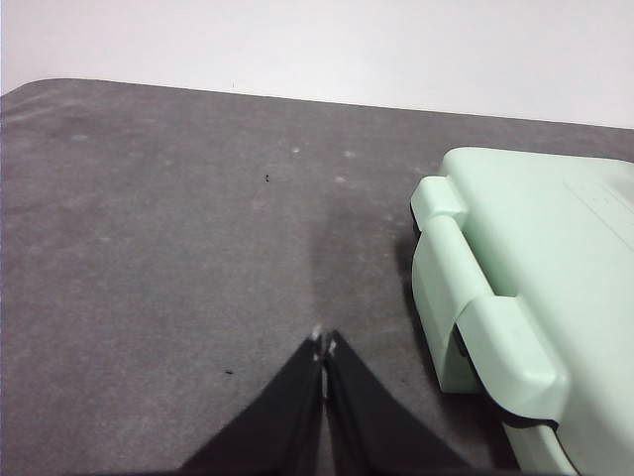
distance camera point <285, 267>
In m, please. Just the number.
0.334

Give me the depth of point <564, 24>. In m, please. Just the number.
0.641

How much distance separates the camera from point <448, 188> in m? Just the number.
0.296

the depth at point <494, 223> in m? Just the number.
0.251

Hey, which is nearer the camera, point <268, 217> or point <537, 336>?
point <537, 336>

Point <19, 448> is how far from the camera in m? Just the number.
0.203

